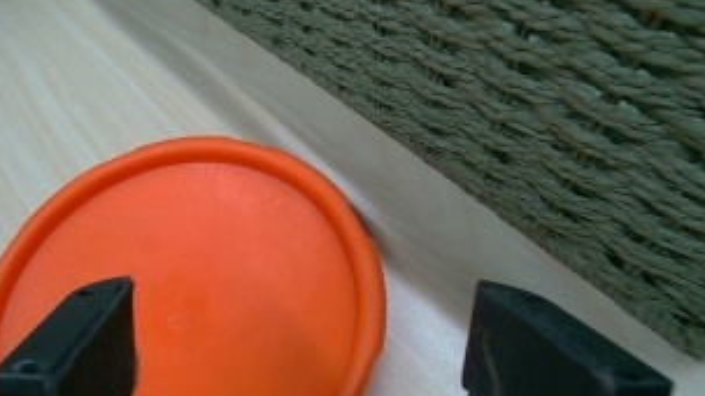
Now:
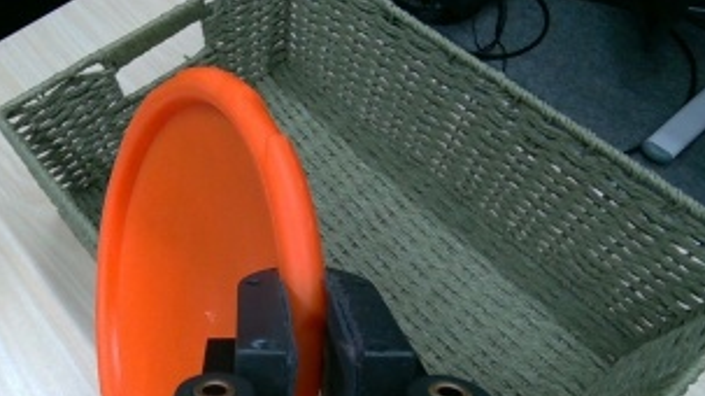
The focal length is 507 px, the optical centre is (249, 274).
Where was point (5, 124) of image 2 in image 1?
out of view
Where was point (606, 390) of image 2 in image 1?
out of view
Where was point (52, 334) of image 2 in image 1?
[107, 59]
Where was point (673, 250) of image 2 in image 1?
out of view
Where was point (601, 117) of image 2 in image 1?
out of view
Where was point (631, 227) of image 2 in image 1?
out of view
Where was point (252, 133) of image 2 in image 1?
moved
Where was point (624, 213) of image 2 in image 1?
out of view
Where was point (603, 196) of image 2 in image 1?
out of view
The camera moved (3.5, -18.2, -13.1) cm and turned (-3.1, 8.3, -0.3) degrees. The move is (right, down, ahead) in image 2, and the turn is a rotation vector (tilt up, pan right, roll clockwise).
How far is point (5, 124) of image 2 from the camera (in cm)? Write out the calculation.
Match in image 1: out of view, so can't triangulate
Depth by eye: about 32.4 cm
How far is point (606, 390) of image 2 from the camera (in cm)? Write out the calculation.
Match in image 1: out of view, so can't triangulate
Depth by eye: about 31.0 cm
